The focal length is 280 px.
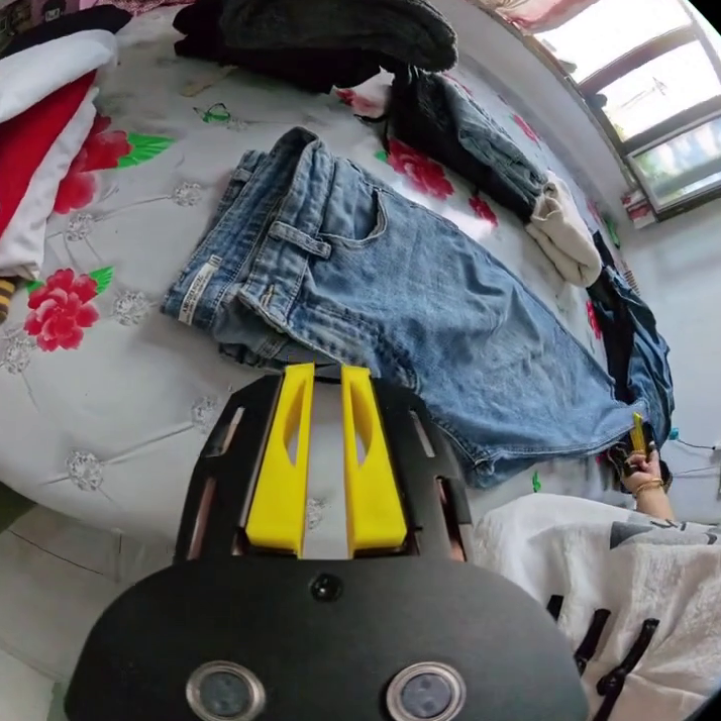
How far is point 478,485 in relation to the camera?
32.1 centimetres

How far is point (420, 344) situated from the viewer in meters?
0.261

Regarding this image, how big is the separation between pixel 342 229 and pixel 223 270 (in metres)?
0.113

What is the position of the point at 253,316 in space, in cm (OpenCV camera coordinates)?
(-7.9, -3.3, 20.1)

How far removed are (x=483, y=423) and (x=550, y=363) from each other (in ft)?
0.822

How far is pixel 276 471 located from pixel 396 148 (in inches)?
19.83

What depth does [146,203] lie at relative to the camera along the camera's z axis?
0.200m

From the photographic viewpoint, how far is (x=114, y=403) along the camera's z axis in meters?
0.165

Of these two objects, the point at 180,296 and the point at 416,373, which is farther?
the point at 416,373

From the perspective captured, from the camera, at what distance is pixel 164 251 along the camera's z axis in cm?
20.4

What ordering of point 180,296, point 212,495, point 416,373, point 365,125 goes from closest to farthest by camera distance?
point 212,495 → point 180,296 → point 416,373 → point 365,125

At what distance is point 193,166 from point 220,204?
70mm

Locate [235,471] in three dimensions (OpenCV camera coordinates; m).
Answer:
(-0.034, 0.031, 0.071)

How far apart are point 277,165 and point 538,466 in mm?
565

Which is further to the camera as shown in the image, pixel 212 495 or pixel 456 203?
pixel 456 203

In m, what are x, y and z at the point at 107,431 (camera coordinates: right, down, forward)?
(-0.190, 0.053, 0.157)

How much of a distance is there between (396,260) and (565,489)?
555 millimetres

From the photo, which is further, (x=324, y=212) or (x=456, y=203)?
(x=456, y=203)

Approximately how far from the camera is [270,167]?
0.235m

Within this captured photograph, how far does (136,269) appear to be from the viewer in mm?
191

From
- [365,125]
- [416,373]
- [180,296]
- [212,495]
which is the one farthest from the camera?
[365,125]

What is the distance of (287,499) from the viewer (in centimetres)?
6.7

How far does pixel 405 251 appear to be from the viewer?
12.00 inches
